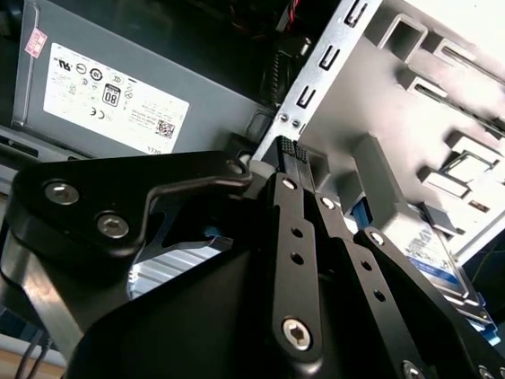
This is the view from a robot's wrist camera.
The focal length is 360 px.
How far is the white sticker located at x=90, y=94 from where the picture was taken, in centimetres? around 20.0 cm
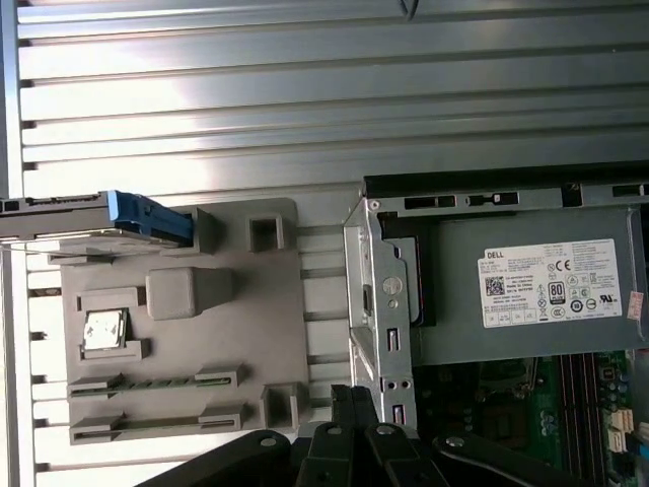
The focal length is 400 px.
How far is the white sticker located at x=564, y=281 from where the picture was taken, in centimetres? around 21.7 cm
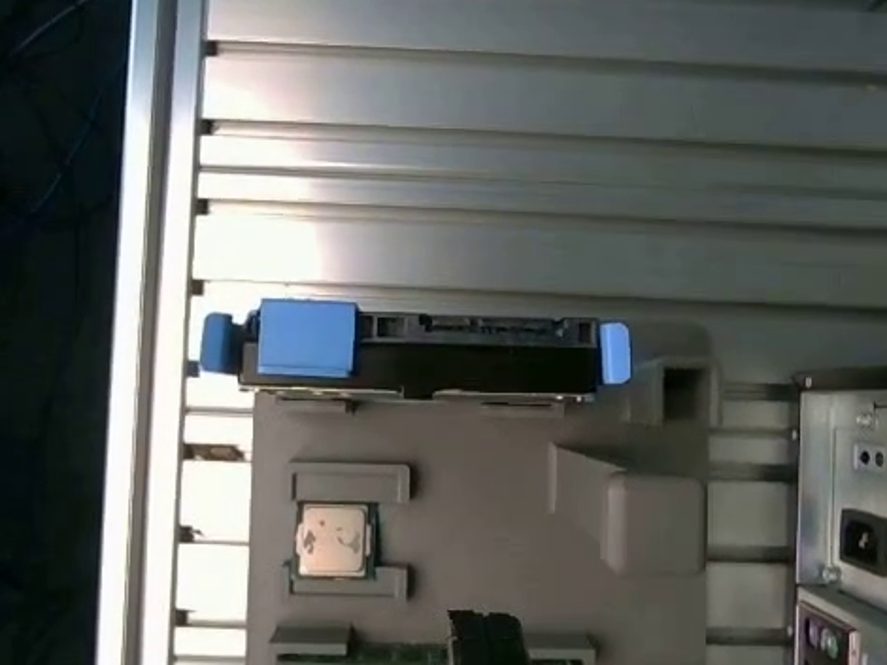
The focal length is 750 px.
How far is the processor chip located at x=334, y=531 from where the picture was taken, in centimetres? around 34.3 cm
